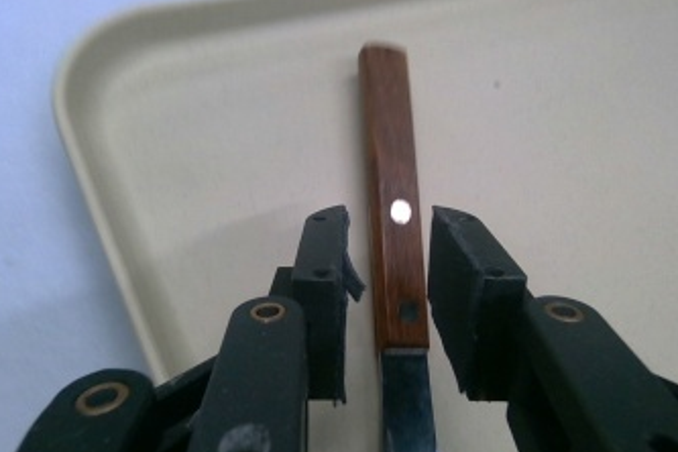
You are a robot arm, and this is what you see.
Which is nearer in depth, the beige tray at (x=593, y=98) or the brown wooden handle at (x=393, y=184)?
the brown wooden handle
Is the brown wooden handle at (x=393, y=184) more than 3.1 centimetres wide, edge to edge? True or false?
false
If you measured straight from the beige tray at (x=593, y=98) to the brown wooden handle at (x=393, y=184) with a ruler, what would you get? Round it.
~12 centimetres
